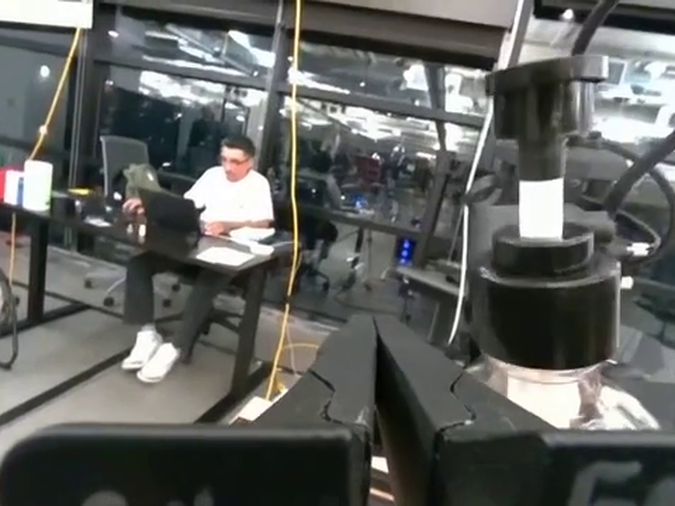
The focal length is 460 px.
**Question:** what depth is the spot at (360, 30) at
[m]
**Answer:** 3.083 m

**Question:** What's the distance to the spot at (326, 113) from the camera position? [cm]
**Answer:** 344.1 cm

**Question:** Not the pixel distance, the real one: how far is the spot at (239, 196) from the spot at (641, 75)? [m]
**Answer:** 2.685 m

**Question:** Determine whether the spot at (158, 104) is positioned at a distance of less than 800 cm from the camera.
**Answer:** yes

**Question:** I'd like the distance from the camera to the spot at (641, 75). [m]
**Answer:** 2.954 m

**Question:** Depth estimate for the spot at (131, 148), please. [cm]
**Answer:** 343.6 cm

